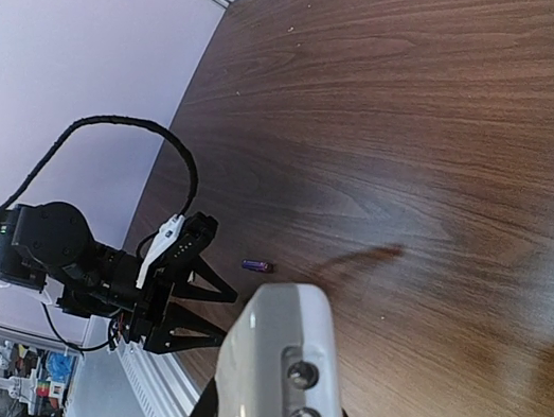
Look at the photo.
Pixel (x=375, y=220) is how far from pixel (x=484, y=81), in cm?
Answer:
15.7
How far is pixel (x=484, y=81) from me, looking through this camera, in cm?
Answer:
25.9
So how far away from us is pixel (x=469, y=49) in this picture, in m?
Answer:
0.276
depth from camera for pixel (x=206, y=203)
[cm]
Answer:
54.4
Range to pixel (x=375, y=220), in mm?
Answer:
308
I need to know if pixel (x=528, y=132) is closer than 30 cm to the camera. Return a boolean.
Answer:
true
